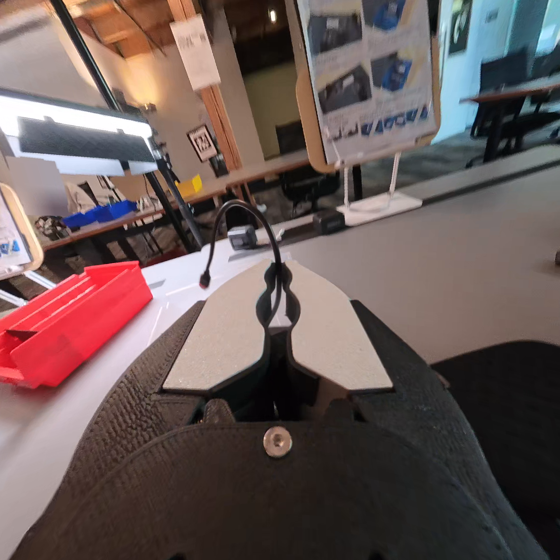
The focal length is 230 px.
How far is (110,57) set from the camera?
452.0 centimetres

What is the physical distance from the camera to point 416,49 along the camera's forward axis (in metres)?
0.54

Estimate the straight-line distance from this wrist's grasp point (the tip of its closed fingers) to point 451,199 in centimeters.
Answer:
71.3

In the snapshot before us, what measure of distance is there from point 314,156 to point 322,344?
64.3 cm

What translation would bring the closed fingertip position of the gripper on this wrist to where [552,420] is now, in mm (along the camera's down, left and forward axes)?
(128, -231, 54)

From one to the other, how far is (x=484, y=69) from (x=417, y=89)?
9.396ft

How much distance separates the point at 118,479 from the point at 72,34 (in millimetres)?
1782

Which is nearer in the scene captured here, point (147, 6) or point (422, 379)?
point (422, 379)

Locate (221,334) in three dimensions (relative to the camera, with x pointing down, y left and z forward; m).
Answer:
(0.019, 0.020, 0.080)

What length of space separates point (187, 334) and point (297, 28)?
6.42m

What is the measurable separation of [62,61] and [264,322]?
5.54 meters

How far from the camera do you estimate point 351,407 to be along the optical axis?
59 mm

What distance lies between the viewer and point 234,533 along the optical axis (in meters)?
0.04

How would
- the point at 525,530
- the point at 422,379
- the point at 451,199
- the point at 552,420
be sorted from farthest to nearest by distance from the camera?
1. the point at 451,199
2. the point at 552,420
3. the point at 422,379
4. the point at 525,530

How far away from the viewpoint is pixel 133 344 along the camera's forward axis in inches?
18.78

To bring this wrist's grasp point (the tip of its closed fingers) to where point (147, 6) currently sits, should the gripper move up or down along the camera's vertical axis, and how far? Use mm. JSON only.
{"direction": "up", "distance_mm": 4692}

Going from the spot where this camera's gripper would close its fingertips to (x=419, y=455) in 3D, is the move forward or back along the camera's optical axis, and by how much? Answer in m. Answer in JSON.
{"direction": "back", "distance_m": 0.096}

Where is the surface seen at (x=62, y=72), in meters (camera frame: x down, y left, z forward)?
(-3.044, 3.190, 3.442)

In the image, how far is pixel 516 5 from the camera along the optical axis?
369.2 cm

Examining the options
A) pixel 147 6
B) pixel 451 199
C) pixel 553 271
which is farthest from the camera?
pixel 147 6

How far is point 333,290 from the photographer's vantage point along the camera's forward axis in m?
0.10

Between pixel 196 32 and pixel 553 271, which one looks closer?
pixel 553 271

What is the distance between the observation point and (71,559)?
0.119 feet

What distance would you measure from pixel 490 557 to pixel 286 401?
0.626ft

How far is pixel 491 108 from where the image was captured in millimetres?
2257

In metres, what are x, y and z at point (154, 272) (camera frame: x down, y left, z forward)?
(-0.024, 0.415, 0.775)

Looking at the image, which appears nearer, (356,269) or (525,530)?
(525,530)
